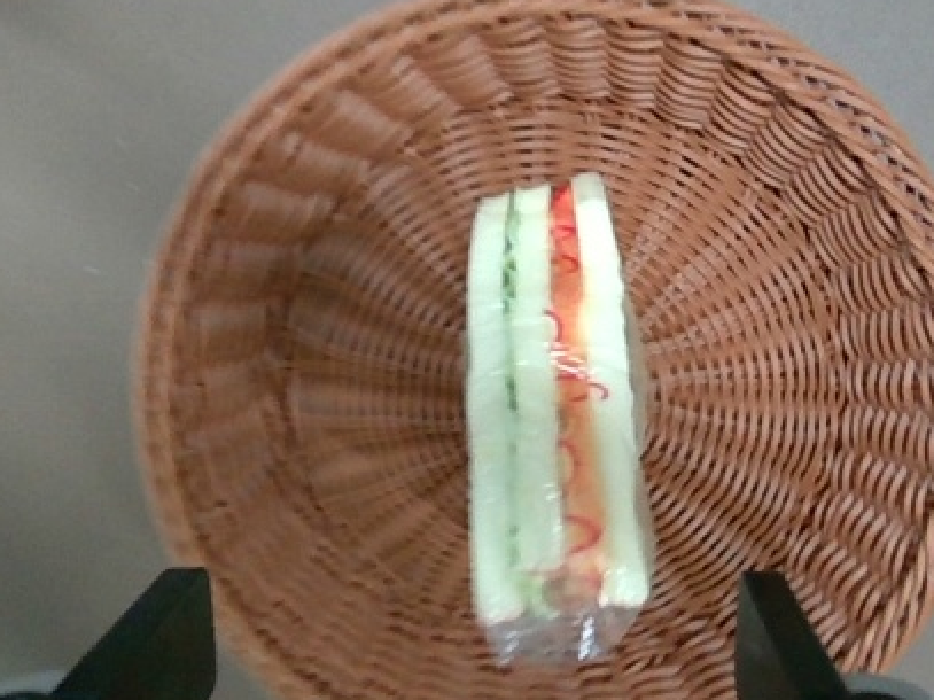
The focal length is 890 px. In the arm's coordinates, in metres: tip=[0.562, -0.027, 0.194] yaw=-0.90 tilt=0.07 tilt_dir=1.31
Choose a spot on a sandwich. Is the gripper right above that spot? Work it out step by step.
Sandwich: at (554, 425)
Spot straight below the gripper: (514, 454)
Offset right in the picture ≈ 0.011 m
Offset up in the picture ≈ 0.007 m
Picture right, in the arm's axes = (cos(yaw), sin(yaw)) = (cos(-0.90), sin(-0.90)) = (0.622, -0.783)
Picture up, in the arm's axes = (-sin(yaw), cos(yaw)) = (0.783, 0.622)
Move = offset right × picture right + offset up × picture up = 0.011 × (0.622, -0.783) + 0.007 × (0.783, 0.622) = (0.012, -0.004) m
Goal = tip + move = (0.562, -0.027) + (0.012, -0.004) = (0.574, -0.031) m
Length of the move = √(0.012² + (-0.004)²) = 0.013 m
Lined up (within 0.02 m)? 0.013 < 0.02, so yes
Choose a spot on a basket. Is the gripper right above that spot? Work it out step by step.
Basket: at (820, 265)
Spot straight below the gripper: (514, 454)
Offset right in the picture ≈ 0.110 m
Offset up in the picture ≈ 0.043 m
Picture right, in the arm's axes = (cos(yaw), sin(yaw)) = (cos(-0.90), sin(-0.90)) = (0.622, -0.783)
Picture up, in the arm's axes = (-sin(yaw), cos(yaw)) = (0.783, 0.622)
Move = offset right × picture right + offset up × picture up = 0.110 × (0.622, -0.783) + 0.043 × (0.783, 0.622) = (0.102, -0.059) m
Goal = tip + move = (0.562, -0.027) + (0.102, -0.059) = (0.664, -0.086) m
Length of the move = √(0.102² + (-0.059)²) = 0.118 m
Lined up (within 0.02 m)? 0.118 ≥ 0.02, so no
